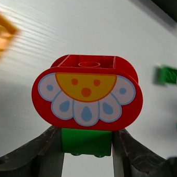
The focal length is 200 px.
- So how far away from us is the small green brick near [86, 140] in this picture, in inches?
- That's 5.0 in.
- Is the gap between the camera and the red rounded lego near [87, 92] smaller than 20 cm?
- yes
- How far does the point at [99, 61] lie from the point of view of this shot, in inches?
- Maybe 5.1 in.
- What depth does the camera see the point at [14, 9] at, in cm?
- Somewhere near 21.7 cm.
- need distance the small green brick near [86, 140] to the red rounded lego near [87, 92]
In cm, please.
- Approximately 3.6 cm.
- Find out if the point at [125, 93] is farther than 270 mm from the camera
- no
